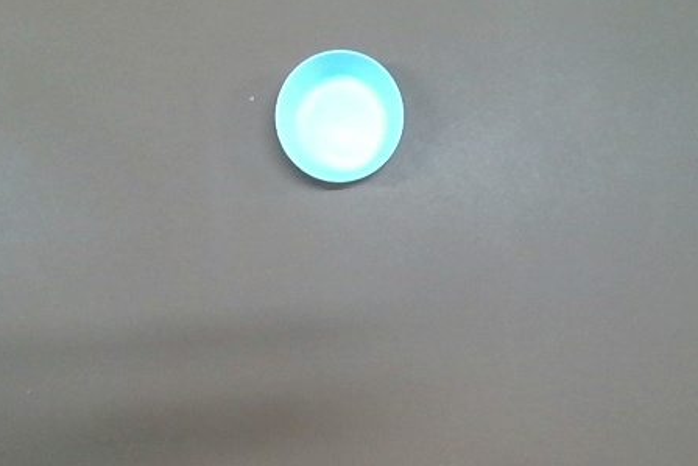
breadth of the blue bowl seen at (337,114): 12 centimetres
